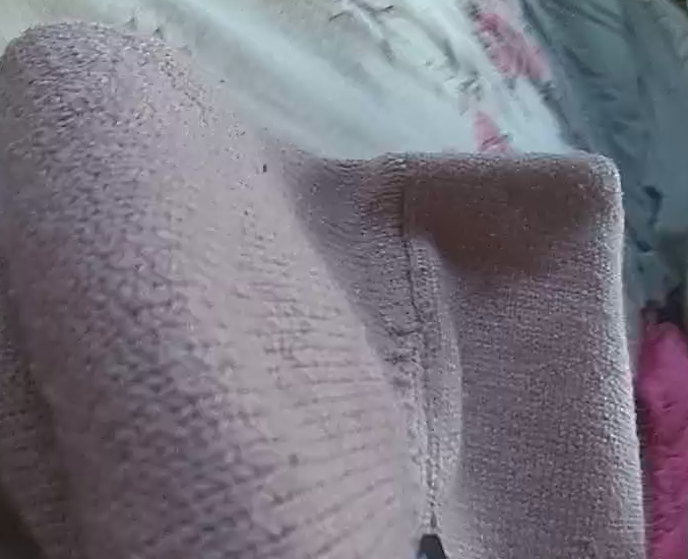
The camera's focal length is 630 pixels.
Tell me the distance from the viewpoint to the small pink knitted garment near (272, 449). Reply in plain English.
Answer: 7.5 cm, roughly.
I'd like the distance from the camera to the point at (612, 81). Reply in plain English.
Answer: Approximately 86.0 cm.
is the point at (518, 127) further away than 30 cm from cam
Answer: Yes
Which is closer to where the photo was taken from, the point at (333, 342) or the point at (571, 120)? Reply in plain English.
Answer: Should be the point at (333, 342).
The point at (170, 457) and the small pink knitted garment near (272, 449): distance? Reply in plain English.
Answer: Close to 1.3 cm.
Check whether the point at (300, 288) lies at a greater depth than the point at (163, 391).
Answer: Yes
